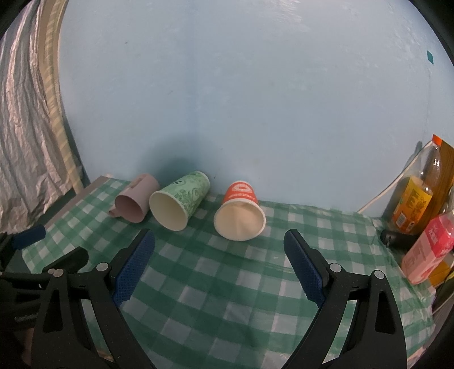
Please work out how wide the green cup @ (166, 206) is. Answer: 7.0 cm
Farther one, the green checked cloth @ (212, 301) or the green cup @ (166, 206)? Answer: The green cup
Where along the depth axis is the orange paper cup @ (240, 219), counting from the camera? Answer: 33.5 cm
